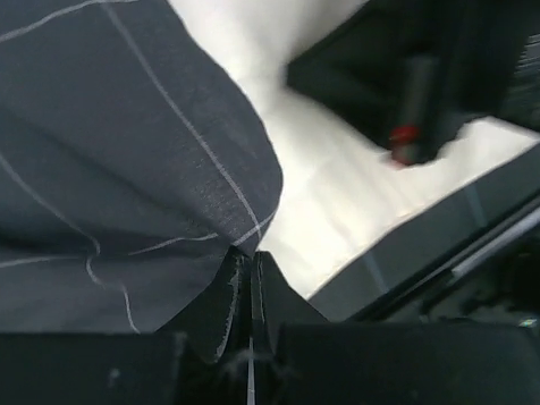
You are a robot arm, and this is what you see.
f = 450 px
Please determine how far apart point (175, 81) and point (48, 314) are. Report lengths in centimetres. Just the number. 12.2
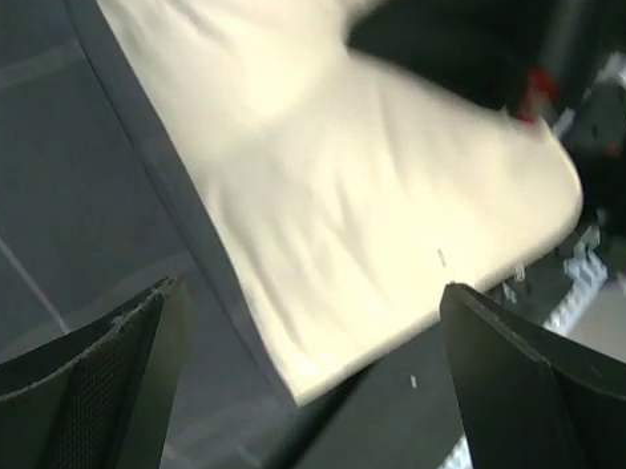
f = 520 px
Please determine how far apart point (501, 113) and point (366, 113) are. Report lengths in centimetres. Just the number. 6.5
